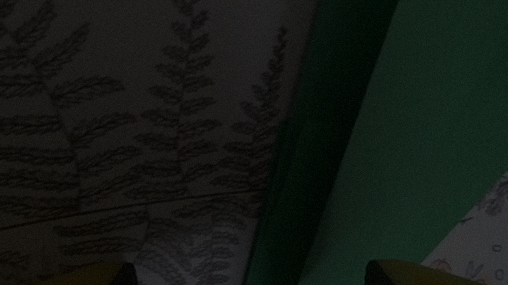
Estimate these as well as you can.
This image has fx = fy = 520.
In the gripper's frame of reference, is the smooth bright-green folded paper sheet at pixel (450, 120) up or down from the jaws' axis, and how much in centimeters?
up 1.3 cm
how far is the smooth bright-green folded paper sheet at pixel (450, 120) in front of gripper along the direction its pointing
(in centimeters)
3.8 cm
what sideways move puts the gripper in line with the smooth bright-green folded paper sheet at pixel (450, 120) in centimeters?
right 4.7 cm
